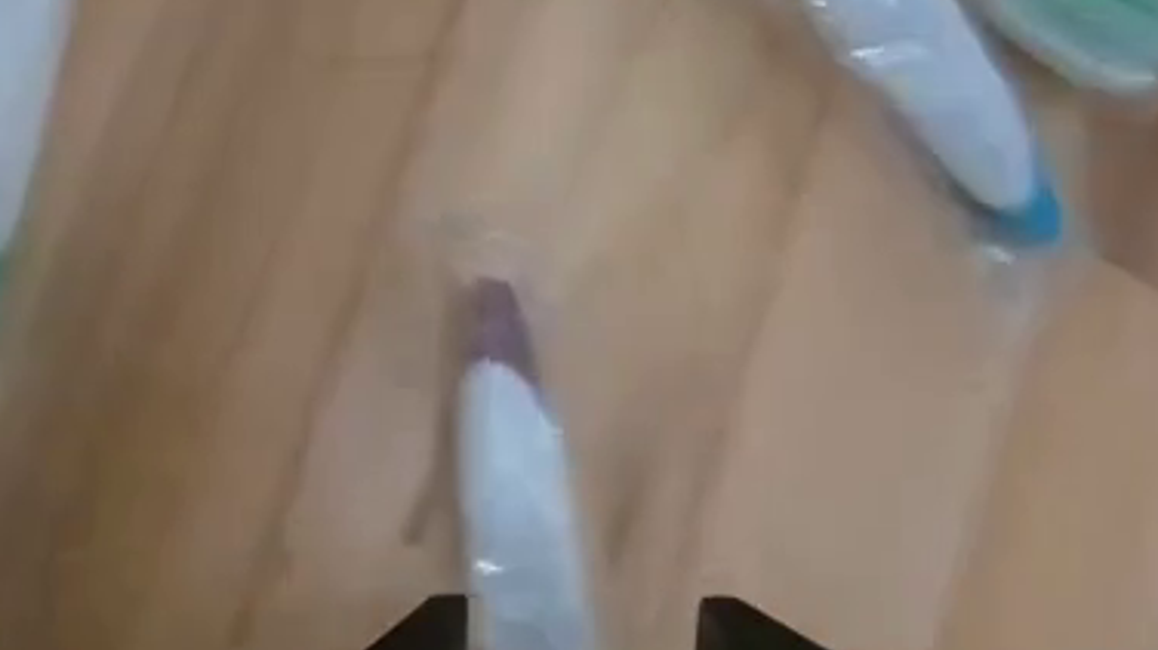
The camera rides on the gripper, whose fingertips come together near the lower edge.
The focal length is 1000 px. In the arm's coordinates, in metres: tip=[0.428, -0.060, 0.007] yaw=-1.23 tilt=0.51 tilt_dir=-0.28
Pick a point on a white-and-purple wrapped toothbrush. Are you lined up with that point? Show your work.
White-and-purple wrapped toothbrush: at (518, 528)
Where the gripper would land: (540, 624)
Gap right in the image ≈ -0.002 m
Gap up in the image ≈ 0.011 m
Image right, in the arm's axes = (cos(yaw), sin(yaw)) = (cos(-1.23), sin(-1.23)) = (0.334, -0.942)
Image up, in the arm's axes = (-sin(yaw), cos(yaw)) = (0.942, 0.334)
Move = gap right × image right + gap up × image up = -0.002 × (0.334, -0.942) + 0.011 × (0.942, 0.334) = (0.010, 0.006) m
Target = tip + move = (0.428, -0.060) + (0.010, 0.006) = (0.438, -0.054) m
Length of the move = √(0.010² + 0.006²) = 0.012 m
Lined up (within 0.02 m)? 0.012 < 0.02, so yes
